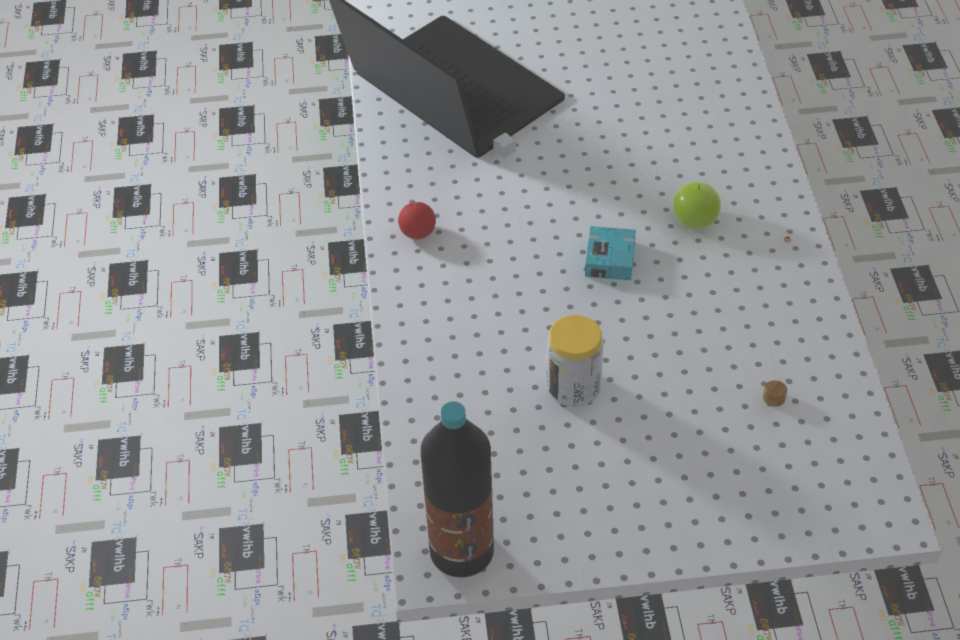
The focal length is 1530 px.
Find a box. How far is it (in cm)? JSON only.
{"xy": [610, 253], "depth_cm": 238.1}
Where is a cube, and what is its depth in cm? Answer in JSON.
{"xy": [504, 145], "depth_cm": 255.2}
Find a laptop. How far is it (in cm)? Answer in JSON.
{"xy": [438, 90], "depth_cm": 248.4}
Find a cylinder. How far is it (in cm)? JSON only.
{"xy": [775, 393], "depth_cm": 220.4}
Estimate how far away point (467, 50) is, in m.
2.737
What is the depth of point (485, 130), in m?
2.597
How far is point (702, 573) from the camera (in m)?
2.040
